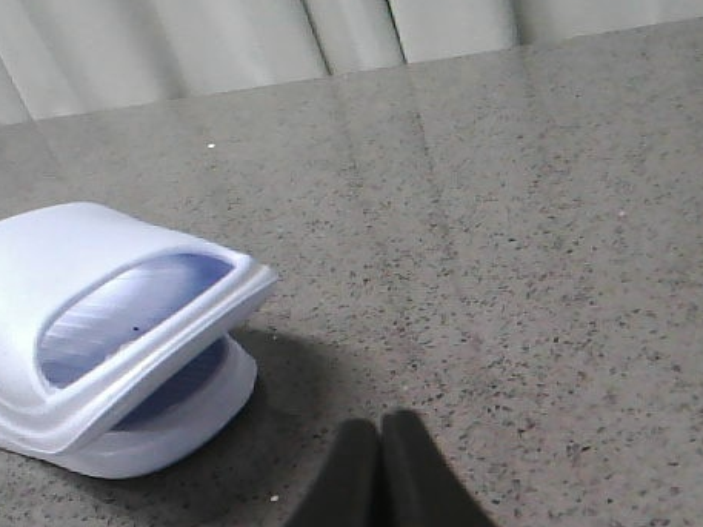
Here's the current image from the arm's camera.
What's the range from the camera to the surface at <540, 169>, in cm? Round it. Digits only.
41
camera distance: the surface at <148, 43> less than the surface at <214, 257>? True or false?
False
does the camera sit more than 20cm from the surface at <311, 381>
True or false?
True
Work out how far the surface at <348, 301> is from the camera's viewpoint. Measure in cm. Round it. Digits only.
36
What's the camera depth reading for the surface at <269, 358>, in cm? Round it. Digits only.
34
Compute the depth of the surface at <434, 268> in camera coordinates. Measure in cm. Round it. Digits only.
36
